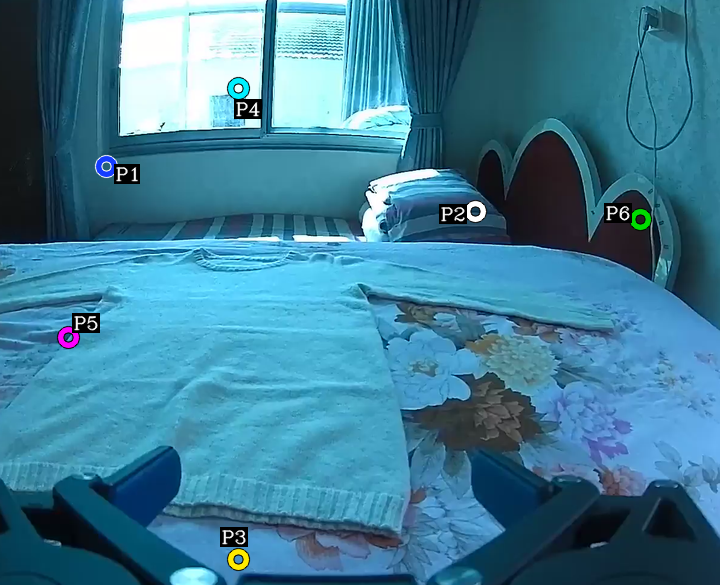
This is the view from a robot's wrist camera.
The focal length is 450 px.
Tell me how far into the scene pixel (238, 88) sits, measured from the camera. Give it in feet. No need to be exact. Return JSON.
{"answer_ft": 7}
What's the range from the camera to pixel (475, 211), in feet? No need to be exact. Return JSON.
{"answer_ft": 5}
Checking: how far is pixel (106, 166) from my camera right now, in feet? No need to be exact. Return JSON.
{"answer_ft": 7}
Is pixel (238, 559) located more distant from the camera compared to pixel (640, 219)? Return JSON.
{"answer": false}
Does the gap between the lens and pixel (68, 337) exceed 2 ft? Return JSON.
{"answer": false}
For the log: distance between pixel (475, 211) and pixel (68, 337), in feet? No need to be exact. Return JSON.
{"answer_ft": 5}
